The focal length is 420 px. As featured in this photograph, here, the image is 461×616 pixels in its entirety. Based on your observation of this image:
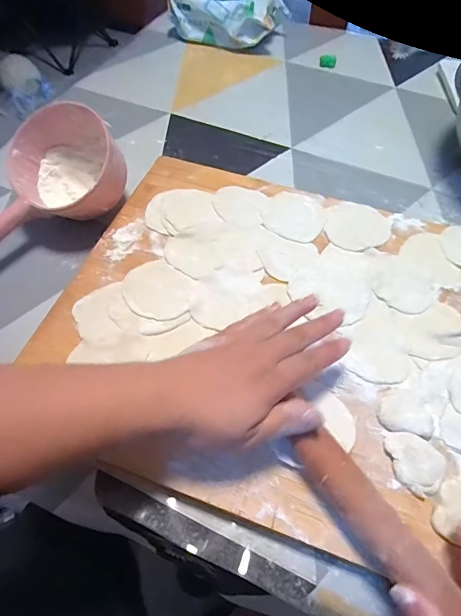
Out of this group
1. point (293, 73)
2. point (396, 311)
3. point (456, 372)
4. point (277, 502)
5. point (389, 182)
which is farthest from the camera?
point (293, 73)

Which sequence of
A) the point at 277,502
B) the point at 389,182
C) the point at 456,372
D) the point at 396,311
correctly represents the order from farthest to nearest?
the point at 389,182
the point at 396,311
the point at 456,372
the point at 277,502

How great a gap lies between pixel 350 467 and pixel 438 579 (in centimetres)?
8.0

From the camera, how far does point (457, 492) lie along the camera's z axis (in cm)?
30.6

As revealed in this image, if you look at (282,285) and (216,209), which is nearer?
(282,285)

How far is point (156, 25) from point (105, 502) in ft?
2.535

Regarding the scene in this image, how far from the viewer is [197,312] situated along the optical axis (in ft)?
1.274

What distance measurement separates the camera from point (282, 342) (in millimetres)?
321

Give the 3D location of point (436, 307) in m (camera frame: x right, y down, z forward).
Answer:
(0.195, -0.001, 0.393)

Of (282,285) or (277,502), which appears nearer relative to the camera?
(277,502)

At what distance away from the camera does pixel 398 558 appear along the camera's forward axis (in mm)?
263

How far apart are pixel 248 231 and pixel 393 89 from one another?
0.401 m

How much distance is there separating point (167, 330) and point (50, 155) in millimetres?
263

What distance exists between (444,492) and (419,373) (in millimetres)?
94

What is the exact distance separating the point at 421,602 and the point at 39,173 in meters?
0.513

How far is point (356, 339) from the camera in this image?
37.6 centimetres

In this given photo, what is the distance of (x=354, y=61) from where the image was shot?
0.693m

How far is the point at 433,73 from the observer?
67.3 cm

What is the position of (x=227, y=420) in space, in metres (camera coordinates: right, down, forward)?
(-0.002, 0.073, 0.271)

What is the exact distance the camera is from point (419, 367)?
0.360m

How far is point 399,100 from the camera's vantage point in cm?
63.0

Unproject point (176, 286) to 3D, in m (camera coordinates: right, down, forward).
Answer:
(-0.053, -0.021, 0.404)
